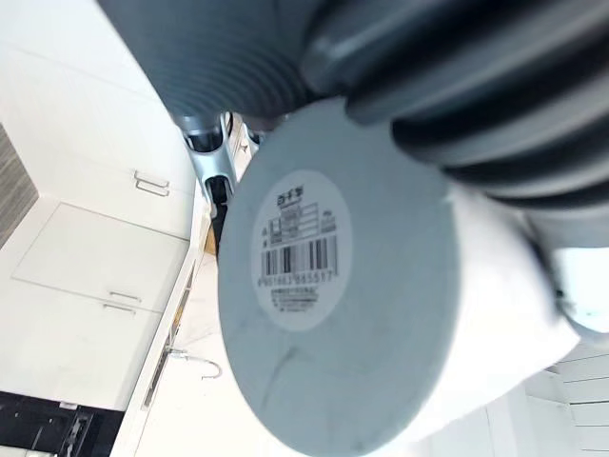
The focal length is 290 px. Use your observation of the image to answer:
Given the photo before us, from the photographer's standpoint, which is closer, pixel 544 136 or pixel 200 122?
pixel 544 136

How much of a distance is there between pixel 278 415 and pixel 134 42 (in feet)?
0.345

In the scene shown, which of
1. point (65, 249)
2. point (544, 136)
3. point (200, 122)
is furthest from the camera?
point (65, 249)

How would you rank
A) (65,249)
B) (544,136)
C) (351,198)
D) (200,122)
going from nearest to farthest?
1. (544,136)
2. (351,198)
3. (200,122)
4. (65,249)

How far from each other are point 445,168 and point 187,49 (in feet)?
0.213

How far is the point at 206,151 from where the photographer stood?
4.78 inches

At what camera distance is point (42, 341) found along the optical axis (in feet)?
3.811

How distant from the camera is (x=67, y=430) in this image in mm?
1069

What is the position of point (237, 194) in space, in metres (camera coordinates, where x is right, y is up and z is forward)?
(-0.028, 0.014, 0.106)

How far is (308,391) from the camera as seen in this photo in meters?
0.076

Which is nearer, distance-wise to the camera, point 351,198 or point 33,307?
point 351,198

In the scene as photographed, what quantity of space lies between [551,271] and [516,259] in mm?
15

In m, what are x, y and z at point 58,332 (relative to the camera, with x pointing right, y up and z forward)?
(-1.060, -0.421, 1.195)

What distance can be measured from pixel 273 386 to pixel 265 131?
0.082 meters

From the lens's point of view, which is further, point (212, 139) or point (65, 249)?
point (65, 249)

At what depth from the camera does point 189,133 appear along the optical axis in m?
0.109

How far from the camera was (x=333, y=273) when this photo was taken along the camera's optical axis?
74mm

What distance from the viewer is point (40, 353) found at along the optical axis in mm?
1143

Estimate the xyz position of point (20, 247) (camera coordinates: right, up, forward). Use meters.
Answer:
(-1.306, -0.071, 1.280)

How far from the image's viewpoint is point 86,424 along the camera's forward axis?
3.608 ft

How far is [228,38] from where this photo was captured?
0.221 ft

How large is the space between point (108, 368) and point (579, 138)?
5.171 ft
